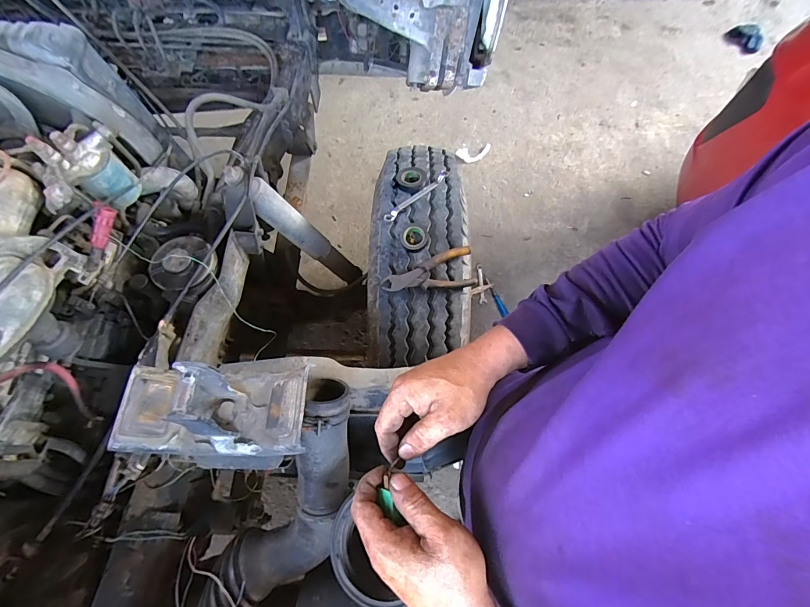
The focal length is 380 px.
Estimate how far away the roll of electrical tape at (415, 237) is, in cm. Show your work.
Edge pixels: (401, 238), (429, 238)
True size across the line of sight ≈ 5.0 cm
Size in pixels = 429 - 401 = 28 px
Distance = focal length × true size / size in pixels = 380 × 5.0 / 28 = 67.9 cm
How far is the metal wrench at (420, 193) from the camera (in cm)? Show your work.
Edge pixels: (385, 221), (448, 172)
True size across the line of sight ≈ 15.3 cm
Size in pixels = √((448 - 385)² + (221 - 172)²) = 80 px
Distance = focal length × true size / size in pixels = 380 × 15.3 / 80 = 72.7 cm
